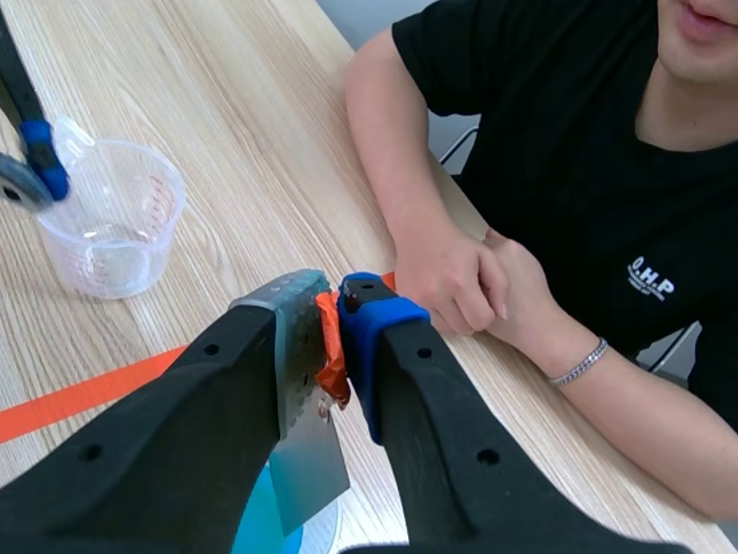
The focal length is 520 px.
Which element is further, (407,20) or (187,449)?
(407,20)

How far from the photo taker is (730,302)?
484 millimetres

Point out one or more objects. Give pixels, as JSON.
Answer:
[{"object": "plate", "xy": [306, 457]}, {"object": "empty beaker", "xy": [110, 216]}]

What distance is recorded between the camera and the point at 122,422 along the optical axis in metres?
0.07

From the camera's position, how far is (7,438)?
0.32m

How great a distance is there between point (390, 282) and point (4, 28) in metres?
0.36

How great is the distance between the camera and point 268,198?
1.665 ft

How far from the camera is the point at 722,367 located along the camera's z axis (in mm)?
480

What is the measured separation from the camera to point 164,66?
555 millimetres

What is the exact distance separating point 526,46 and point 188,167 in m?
0.36

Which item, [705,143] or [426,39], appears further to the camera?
[426,39]

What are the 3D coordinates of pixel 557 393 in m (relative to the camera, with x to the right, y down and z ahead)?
(0.185, 0.114, 0.507)

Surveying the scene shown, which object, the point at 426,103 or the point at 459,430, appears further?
the point at 426,103

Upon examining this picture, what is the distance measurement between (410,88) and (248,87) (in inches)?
7.07

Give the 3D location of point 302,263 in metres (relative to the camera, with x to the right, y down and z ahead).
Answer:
(-0.061, -0.012, 0.480)

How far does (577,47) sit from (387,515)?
1.496 ft

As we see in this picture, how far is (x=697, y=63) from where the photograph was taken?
373mm

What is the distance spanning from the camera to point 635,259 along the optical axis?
1.731 ft
